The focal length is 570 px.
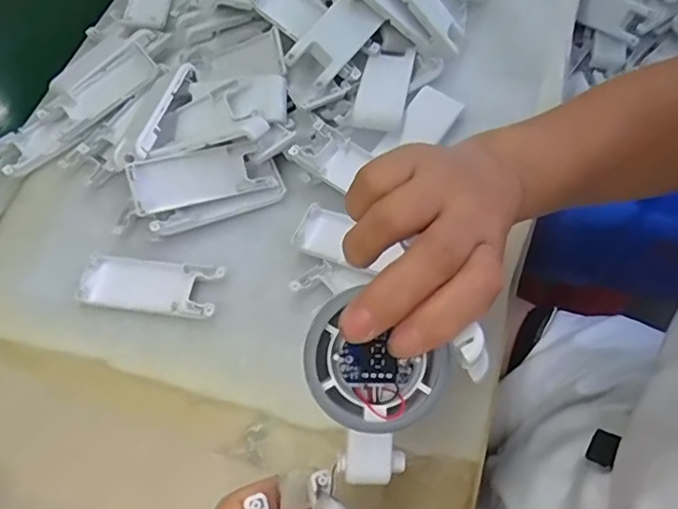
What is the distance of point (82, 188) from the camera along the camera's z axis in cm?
46.4

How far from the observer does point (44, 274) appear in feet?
1.423

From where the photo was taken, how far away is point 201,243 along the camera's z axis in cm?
42.6

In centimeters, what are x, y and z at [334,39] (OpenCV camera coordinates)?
(-0.4, -17.1, 45.3)

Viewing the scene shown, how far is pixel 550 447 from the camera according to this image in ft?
1.313

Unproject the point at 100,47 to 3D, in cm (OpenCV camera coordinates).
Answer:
(-23.0, -20.0, 54.9)

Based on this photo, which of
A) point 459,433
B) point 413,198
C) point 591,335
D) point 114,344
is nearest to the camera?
point 413,198

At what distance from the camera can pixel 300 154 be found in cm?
44.1

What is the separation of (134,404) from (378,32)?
351mm

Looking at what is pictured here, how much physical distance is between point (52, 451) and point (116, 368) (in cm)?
6.4

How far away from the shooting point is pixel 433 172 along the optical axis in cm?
25.8

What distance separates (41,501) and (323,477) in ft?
0.724

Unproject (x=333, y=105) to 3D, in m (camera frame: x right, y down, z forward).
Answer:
(-0.005, -0.124, 0.474)

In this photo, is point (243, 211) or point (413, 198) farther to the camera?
point (243, 211)

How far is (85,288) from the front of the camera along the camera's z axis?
0.419 metres

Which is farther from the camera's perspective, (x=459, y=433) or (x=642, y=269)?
(x=642, y=269)

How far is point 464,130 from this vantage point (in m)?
0.481

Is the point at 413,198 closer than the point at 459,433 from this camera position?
Yes

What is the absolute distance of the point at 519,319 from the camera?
20.92 inches

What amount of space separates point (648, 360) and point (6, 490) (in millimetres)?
467

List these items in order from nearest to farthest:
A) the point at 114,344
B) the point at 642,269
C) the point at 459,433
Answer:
the point at 459,433 < the point at 114,344 < the point at 642,269

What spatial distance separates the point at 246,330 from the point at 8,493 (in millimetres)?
180

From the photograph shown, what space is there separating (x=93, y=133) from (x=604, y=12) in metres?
0.558
